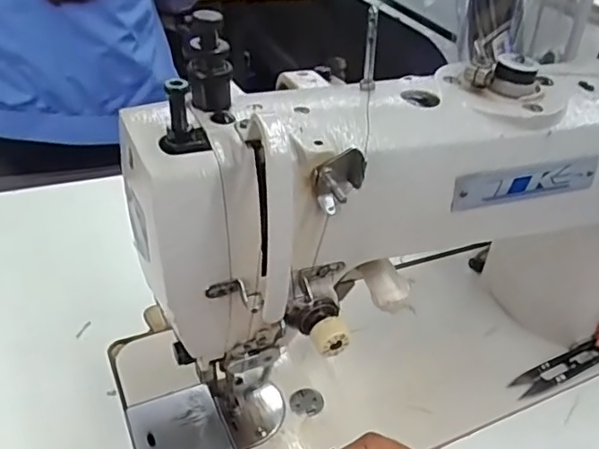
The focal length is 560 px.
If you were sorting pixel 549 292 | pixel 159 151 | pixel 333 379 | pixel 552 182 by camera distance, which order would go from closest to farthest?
pixel 159 151
pixel 552 182
pixel 333 379
pixel 549 292

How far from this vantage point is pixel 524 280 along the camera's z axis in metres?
0.481

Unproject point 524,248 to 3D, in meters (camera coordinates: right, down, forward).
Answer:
(0.199, 0.021, 0.478)

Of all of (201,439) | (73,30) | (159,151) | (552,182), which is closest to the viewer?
(159,151)

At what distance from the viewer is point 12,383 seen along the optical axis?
0.415m

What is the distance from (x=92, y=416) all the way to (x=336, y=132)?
0.267 meters

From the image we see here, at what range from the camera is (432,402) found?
1.316 feet

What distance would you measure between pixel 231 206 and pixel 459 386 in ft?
0.836

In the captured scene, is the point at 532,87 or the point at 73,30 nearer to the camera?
the point at 532,87

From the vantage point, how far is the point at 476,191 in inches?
11.85

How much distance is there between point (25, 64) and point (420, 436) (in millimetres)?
956

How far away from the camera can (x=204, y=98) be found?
0.273 metres

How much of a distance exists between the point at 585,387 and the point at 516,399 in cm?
5.9

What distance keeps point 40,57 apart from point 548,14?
32.51 inches

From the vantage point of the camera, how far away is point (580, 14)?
2.299ft

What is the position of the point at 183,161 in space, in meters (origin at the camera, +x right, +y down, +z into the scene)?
(-0.047, -0.026, 0.246)

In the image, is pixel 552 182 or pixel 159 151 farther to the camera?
pixel 552 182

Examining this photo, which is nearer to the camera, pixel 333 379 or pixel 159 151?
pixel 159 151

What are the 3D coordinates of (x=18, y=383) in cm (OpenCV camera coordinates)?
(-19.4, 11.3, 41.6)

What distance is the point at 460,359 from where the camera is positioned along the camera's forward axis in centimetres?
43.4

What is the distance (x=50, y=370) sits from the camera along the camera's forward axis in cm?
42.6

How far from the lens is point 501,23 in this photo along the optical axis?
25.06 inches

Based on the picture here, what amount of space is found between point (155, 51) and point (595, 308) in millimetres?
991
